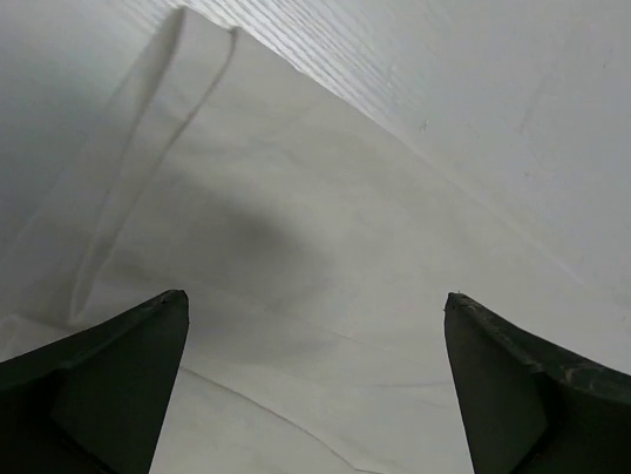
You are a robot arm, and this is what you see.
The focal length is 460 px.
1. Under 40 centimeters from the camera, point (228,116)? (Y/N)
Y
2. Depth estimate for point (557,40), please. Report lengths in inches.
9.4 inches
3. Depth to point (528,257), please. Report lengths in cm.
28.7 centimeters
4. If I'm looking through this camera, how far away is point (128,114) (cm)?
18.2 centimeters
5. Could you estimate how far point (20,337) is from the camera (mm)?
196 millimeters
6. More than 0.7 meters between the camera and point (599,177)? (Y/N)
N
